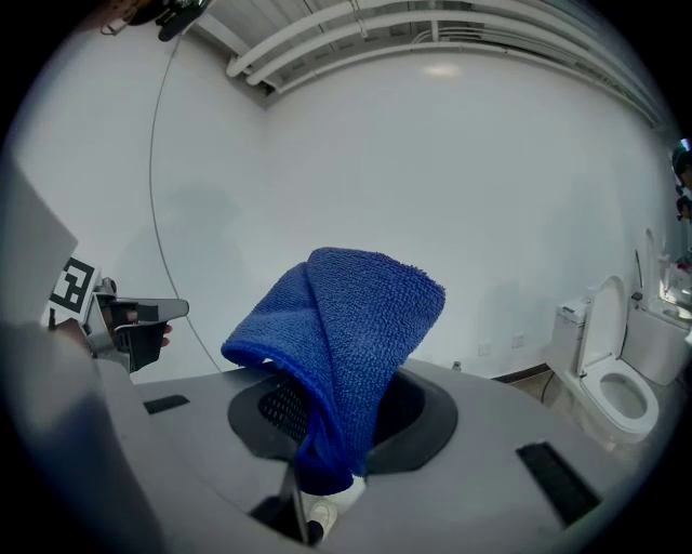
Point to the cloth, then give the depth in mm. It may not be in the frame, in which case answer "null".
(348, 325), 79 millimeters
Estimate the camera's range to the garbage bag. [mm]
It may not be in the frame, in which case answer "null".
null
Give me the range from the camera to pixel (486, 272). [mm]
Approximately 749 millimeters
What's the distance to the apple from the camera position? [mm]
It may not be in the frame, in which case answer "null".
null
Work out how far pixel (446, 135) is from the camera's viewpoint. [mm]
Approximately 683 millimeters
